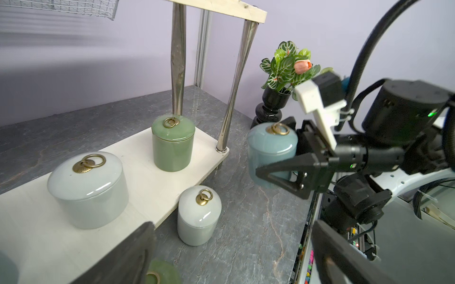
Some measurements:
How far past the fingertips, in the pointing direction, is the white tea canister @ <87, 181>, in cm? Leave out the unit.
9
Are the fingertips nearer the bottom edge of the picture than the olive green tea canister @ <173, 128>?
yes
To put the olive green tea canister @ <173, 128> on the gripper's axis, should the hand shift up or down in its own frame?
down
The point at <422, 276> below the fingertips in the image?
yes
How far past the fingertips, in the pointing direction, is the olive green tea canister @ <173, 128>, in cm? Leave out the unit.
21
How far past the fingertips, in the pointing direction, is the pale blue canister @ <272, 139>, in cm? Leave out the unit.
13
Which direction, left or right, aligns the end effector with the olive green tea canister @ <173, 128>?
left
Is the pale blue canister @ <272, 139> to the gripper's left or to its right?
right
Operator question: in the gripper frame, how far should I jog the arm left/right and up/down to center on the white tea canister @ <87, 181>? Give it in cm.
17 left and 4 down
